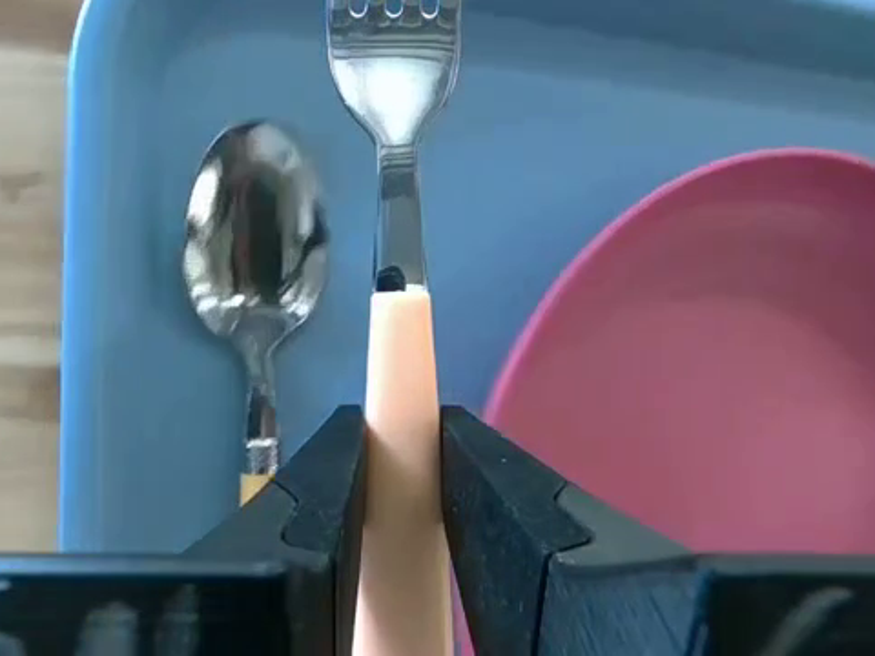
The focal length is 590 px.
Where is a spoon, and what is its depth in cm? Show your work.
Pixel: (250, 201)
Opposite edges: (255, 121), (255, 471)
Apparent size = 471 - 121 = 350 px
Actual size ≈ 10.1 cm
Depth = focal length * actual size / apparent size = 590 * 10.1 / 350 = 17.0 cm
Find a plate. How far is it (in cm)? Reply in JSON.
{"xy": [713, 365], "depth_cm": 23.1}
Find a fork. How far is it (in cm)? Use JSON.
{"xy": [392, 73], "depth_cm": 10.1}
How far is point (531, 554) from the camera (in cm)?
6.1
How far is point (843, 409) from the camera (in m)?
0.250
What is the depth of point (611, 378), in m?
0.217
